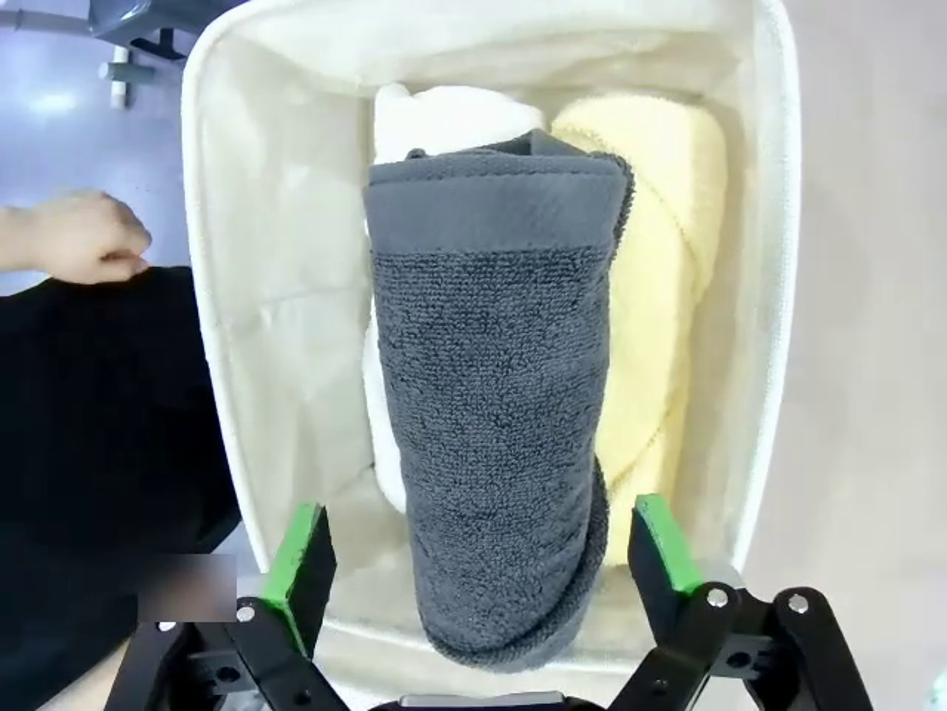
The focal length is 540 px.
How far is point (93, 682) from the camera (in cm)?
33.8
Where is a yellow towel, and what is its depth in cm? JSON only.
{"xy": [657, 267], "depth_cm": 20.1}
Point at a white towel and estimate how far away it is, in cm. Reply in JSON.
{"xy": [444, 126], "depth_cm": 20.9}
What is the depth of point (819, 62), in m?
0.21
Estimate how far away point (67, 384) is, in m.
0.36
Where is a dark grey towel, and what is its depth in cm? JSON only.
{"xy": [494, 415], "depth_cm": 15.7}
